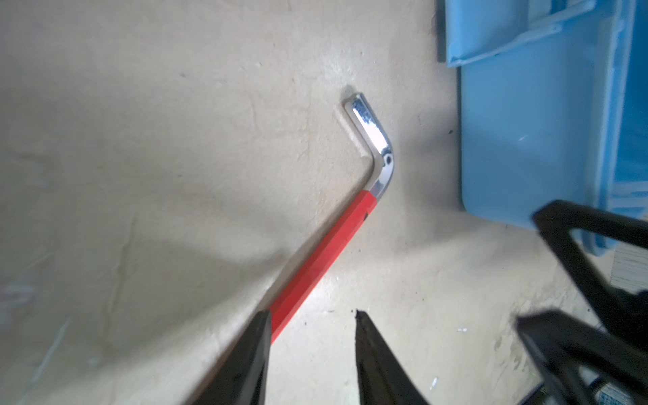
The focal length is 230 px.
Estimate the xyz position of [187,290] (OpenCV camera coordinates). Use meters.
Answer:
(-0.055, 0.039, 0.100)

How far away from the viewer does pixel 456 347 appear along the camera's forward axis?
0.20 meters

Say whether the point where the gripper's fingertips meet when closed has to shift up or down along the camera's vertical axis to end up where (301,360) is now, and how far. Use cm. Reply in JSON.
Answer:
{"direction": "down", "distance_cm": 3.9}

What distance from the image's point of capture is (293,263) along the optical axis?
0.12 meters

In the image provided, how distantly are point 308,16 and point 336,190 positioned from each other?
0.08m

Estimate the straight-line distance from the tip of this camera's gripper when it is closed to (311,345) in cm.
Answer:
5.0

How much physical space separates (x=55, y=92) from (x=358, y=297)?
6.45 inches

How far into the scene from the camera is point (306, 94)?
0.375 ft

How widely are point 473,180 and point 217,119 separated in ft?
0.57

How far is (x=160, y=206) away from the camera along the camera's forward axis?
3.63 inches

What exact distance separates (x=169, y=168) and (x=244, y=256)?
0.05 metres

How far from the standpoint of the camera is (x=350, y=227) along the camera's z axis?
0.418 ft

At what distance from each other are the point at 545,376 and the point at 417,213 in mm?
96

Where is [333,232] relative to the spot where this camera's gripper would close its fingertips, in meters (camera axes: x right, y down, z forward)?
(0.013, -0.031, 0.033)

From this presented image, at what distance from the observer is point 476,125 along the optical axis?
0.16 meters

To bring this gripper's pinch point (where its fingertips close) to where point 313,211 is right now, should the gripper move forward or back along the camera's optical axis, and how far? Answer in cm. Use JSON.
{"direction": "forward", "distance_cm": 3.0}

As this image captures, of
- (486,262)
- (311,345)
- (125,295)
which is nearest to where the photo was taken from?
(125,295)

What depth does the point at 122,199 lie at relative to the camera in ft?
0.28

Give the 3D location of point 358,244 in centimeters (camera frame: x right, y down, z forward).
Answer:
(2.9, 2.8, 14.0)

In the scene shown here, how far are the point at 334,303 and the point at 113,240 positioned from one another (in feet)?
0.37

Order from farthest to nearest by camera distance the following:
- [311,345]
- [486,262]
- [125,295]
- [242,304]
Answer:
[486,262] > [311,345] > [242,304] > [125,295]

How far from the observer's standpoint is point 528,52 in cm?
12.4

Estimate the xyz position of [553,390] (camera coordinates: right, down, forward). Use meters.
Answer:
(0.081, 0.061, 0.077)

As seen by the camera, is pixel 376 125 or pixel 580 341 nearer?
pixel 580 341

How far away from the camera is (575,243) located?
113 millimetres

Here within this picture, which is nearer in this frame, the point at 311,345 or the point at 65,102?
the point at 65,102

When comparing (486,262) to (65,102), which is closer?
(65,102)
